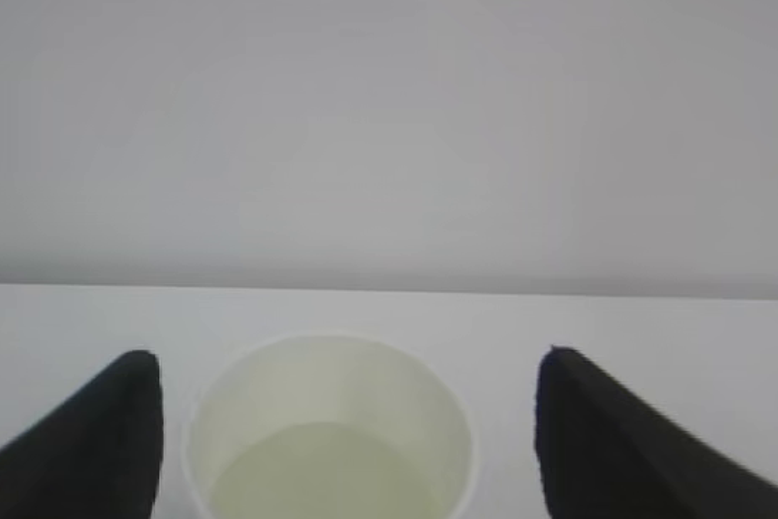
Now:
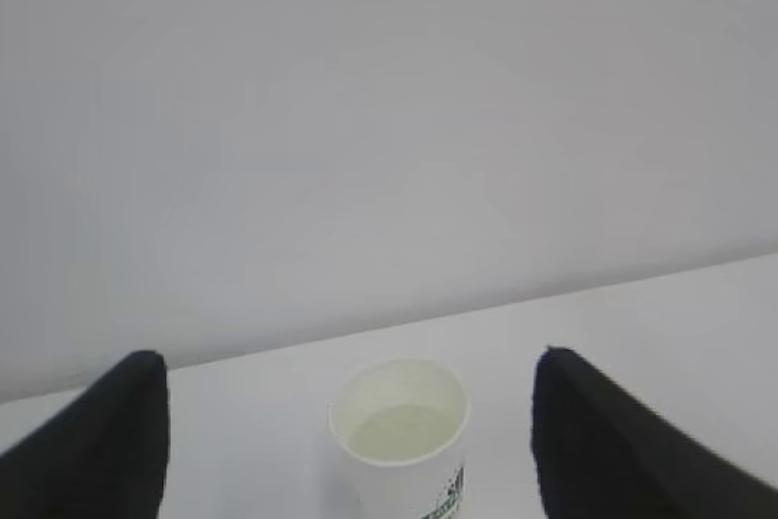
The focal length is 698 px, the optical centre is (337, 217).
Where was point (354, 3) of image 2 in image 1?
out of view
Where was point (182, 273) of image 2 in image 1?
[27, 136]
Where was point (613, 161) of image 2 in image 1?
[707, 115]
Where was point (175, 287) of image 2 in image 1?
[12, 157]
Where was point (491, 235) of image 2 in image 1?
[504, 187]
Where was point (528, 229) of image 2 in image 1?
[558, 191]
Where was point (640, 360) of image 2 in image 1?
[693, 412]
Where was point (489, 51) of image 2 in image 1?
out of view
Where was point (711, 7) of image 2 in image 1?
out of view
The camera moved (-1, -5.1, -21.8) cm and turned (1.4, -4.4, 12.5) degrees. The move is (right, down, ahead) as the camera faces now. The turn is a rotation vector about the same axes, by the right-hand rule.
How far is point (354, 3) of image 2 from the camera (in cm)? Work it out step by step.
In image 1: out of view, so can't triangulate
Depth: about 52.2 cm
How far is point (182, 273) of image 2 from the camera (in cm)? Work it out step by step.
In image 1: (27, 136)
Lens distortion: small
Corrected for the turn = (27, 136) rotated by (-1.4, 4.4, -12.5) degrees = (81, 216)
Disparity in x = 81 - 182 = -101 px
Pixels from centre = 81 - 337 = -256 px
Depth = (focal length * move right - pixels from centre * move ahead) / disparity = (698 * (-1) - (-256) * (-21.8)) / (-101) = (-698 - 5580.8) / (-101) = -6278.8 / (-101) = 62.2 cm
